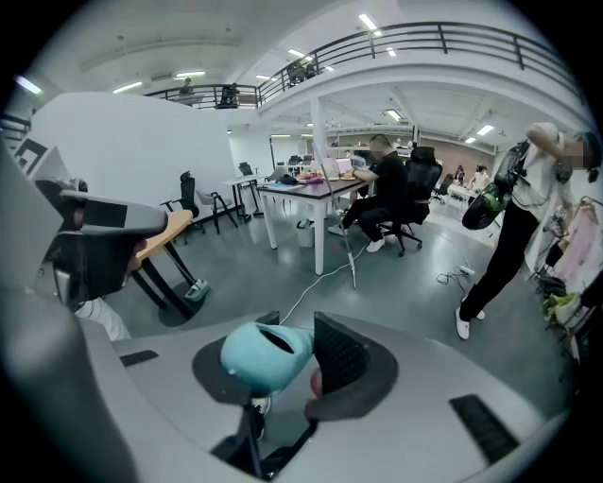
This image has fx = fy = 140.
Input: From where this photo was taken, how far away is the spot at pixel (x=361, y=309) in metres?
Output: Close to 0.90m.
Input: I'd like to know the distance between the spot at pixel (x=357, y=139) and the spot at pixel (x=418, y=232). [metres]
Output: It's about 4.61m.
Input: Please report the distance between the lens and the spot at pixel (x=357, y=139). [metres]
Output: Approximately 4.44m.
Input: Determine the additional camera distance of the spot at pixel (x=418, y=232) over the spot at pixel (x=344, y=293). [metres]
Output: 0.64m more distance.
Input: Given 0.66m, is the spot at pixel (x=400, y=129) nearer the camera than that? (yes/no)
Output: no
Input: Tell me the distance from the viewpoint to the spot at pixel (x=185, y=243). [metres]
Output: The camera is 1.92m from the spot at pixel (x=185, y=243).
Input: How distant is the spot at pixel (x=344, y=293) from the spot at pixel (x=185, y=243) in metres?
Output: Best guess: 2.38m.
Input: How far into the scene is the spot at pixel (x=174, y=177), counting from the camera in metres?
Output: It's roughly 1.82m from the lens.
